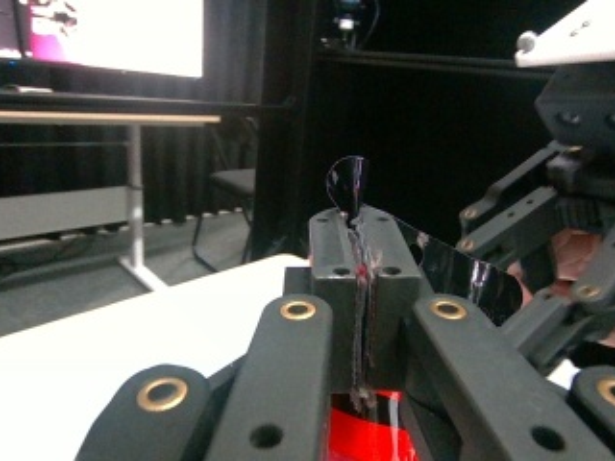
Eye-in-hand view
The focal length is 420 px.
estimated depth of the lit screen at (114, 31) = 1.420 m
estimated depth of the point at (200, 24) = 1.609 m
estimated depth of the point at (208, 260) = 2.090 m
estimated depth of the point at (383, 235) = 0.098 m
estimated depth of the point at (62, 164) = 1.828 m
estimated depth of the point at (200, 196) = 2.593 m
